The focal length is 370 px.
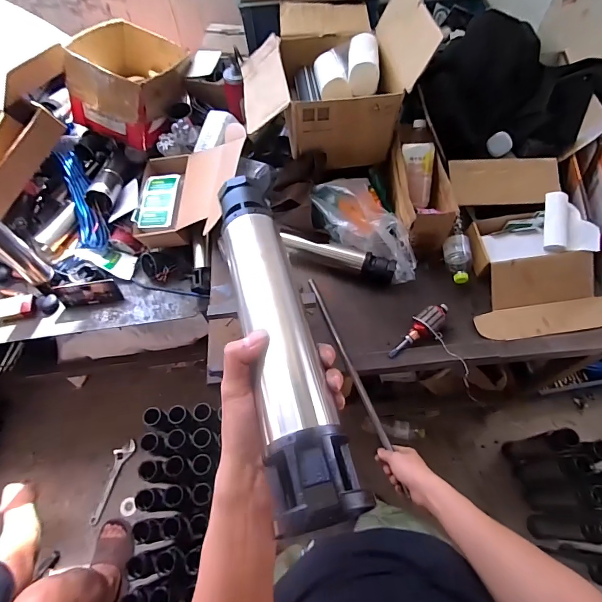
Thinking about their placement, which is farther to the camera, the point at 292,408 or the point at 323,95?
the point at 323,95

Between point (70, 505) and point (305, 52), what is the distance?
172.2 centimetres

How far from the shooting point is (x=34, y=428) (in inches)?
57.59

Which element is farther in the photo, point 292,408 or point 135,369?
point 135,369

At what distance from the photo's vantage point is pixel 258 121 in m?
0.925

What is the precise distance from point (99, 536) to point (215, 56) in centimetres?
166.1

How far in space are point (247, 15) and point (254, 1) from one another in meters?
0.043

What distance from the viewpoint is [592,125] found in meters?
0.930

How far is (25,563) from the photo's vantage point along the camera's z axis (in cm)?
92.0

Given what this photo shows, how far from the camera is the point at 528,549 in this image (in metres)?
0.416

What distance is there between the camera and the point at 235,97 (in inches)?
44.11

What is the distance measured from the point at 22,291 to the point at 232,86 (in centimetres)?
86.7

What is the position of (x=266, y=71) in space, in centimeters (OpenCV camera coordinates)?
(-8.8, -59.2, 96.7)

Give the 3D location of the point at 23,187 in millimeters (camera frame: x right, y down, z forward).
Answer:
(-769, -315, 1054)

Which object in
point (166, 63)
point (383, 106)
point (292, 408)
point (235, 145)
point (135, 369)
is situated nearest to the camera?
point (292, 408)

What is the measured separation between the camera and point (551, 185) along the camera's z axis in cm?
93.1

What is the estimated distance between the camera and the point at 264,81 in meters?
0.955

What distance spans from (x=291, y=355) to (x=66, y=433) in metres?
1.558

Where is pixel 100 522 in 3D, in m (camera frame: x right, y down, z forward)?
(-0.711, 0.789, 1.342)

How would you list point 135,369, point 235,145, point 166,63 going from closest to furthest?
point 235,145 < point 166,63 < point 135,369

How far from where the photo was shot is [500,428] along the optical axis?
1456 millimetres

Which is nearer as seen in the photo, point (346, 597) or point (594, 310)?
point (346, 597)

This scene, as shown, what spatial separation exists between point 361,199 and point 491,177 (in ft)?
1.227
